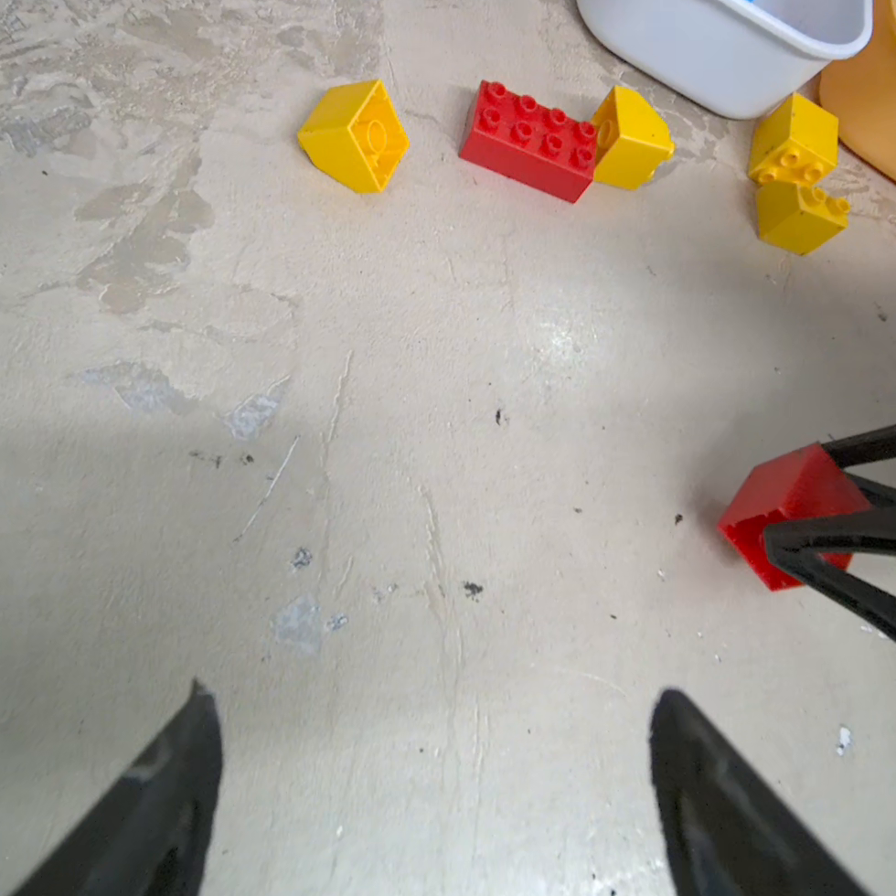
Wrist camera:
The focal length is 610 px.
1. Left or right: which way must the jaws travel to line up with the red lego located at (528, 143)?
Right.
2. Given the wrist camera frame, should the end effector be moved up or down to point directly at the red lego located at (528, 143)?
Up.
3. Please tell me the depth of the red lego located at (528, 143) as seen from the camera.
About 291 millimetres.
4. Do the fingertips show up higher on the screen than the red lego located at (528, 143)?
No.
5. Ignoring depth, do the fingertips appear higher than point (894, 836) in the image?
Yes.
